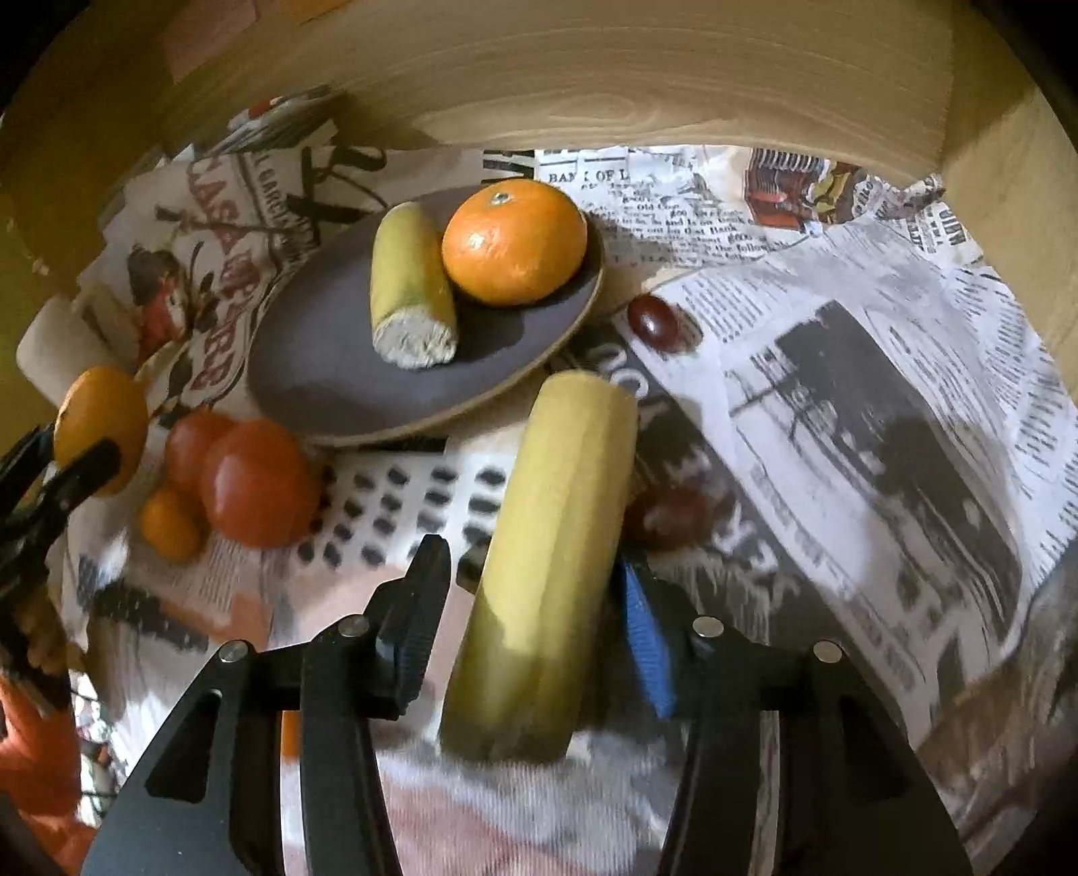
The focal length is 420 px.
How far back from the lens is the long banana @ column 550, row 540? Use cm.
about 9.7 cm
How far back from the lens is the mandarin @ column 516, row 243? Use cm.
about 14.8 cm
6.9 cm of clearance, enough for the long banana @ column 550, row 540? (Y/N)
Y
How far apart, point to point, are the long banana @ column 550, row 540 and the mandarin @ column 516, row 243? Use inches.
about 4.5 in
